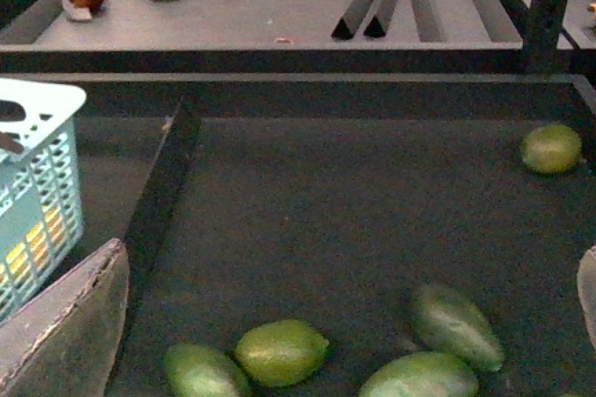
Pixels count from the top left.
Prompt: What is the lemon @ 282,353's position relative to the fingertips, in the tool frame, in cm? No need to be exact. Digits only. Count right and up and forward as positive.
Response: -3, -34, 25

